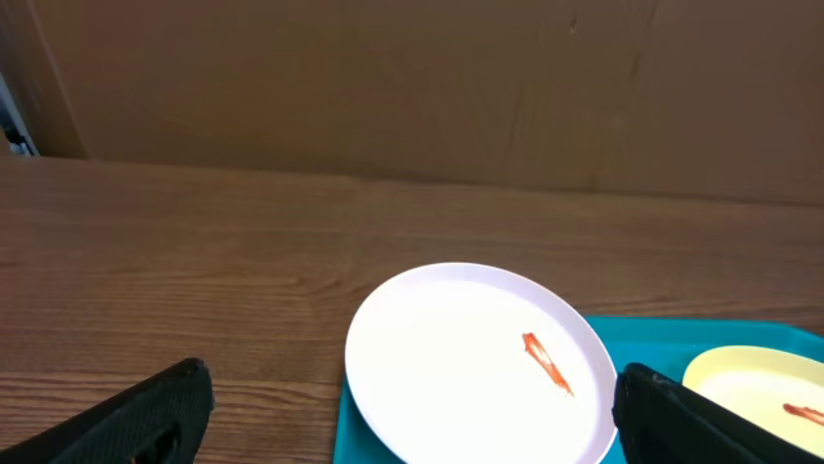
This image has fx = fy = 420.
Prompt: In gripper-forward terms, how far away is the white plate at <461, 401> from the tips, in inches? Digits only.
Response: 5.2

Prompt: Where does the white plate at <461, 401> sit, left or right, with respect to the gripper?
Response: right

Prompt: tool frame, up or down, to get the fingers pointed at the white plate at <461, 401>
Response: down

